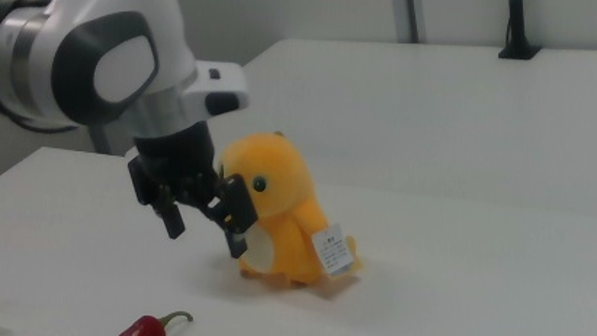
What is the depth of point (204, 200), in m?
0.937
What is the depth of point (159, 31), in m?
0.808
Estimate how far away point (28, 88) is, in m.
0.741
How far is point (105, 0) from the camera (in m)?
0.757
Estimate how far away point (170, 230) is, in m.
1.009
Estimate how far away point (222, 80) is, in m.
0.874
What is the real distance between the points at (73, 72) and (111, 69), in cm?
3.3
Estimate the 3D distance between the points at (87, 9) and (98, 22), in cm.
1.4
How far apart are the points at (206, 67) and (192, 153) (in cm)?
8.8
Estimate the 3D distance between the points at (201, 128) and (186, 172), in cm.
4.7
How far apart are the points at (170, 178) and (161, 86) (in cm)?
10.6
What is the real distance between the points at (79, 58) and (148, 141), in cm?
16.4
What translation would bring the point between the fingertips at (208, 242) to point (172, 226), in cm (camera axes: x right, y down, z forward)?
-4.3, -1.8, 0.7
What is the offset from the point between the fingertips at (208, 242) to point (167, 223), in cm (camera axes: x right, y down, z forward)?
-4.6, -2.1, -0.1
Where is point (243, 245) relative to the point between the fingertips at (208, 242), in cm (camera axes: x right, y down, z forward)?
4.5, 0.3, -3.1
